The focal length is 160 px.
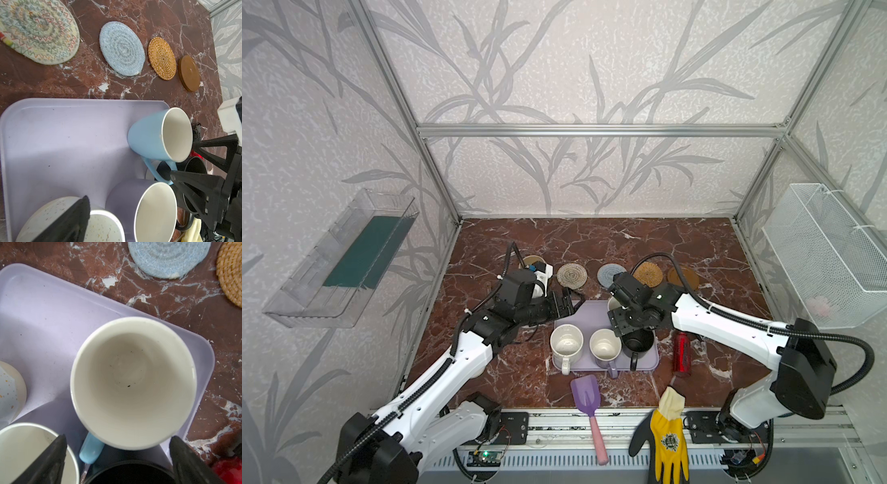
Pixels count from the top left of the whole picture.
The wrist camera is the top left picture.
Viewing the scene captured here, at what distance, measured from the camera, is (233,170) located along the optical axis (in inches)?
6.20

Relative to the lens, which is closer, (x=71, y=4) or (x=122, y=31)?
(x=71, y=4)

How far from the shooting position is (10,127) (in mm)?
224

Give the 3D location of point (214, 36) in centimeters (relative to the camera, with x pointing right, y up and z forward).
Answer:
(45.9, 39.2, 67.8)

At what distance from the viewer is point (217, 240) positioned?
433mm

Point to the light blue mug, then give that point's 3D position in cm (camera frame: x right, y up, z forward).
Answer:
[149,134], at (4.6, -2.0, 24.3)

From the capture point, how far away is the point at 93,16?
12.07 inches

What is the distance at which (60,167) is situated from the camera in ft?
0.810

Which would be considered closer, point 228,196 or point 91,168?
point 228,196

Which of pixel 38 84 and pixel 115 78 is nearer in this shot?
pixel 38 84

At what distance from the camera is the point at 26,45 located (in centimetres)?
24.1

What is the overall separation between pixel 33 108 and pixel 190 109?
1.268ft

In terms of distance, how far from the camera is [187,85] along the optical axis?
0.437 meters

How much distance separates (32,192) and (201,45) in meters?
0.630

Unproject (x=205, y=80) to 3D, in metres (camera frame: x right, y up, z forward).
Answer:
(0.318, 0.144, 0.528)

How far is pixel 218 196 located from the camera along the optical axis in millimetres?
147

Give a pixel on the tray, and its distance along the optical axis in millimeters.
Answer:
[58,136], 250 millimeters

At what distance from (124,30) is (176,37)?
20.6 cm

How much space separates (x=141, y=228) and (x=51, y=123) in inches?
8.31
